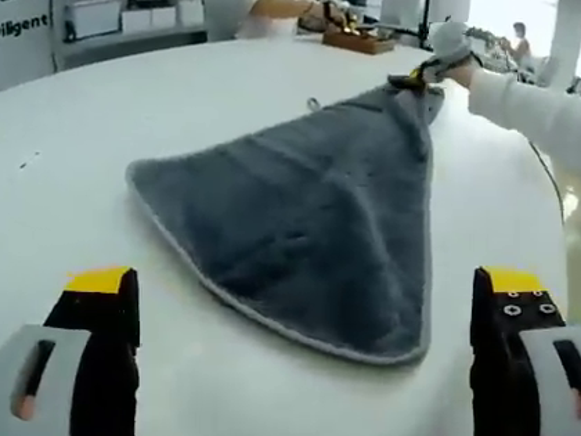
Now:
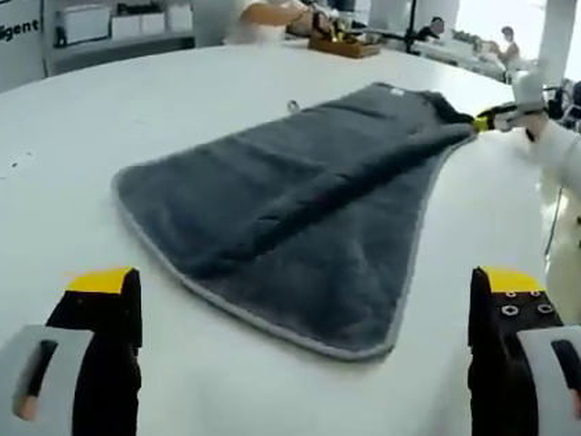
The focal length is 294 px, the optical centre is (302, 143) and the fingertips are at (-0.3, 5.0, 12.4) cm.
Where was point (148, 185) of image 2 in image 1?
[161, 184]
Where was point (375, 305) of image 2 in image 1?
[401, 311]
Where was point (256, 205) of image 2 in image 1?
[278, 207]
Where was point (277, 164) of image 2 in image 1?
[298, 164]
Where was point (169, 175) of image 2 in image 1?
[183, 175]
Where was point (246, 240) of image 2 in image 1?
[269, 244]
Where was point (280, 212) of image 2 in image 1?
[303, 214]
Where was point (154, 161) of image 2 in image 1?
[167, 159]
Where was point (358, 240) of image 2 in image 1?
[381, 242]
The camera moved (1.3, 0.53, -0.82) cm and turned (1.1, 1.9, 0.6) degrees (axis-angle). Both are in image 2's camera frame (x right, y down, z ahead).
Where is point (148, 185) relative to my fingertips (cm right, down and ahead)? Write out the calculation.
In image 1: (161, 184)
Lens distortion: too large to triangulate
Depth ≈ 28.3 cm
Right of the camera ≈ -16.5 cm
Down from the camera ≈ 4.4 cm
Offset = (right, down, depth) - fingertips = (-16.5, 4.4, 28.3) - (-0.3, 5.0, 12.4) = (-16.2, -0.6, 15.9) cm
Would closing now pinch that exact spot? no
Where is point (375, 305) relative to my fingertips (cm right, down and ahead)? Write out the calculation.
In image 1: (401, 311)
Lens distortion: too large to triangulate
Depth ≈ 19.0 cm
Right of the camera ≈ 5.5 cm
Down from the camera ≈ 12.0 cm
Offset = (right, down, depth) - fingertips = (5.5, 12.0, 19.0) - (-0.3, 5.0, 12.4) = (5.8, 7.0, 6.6) cm
Would closing now pinch that exact spot? no
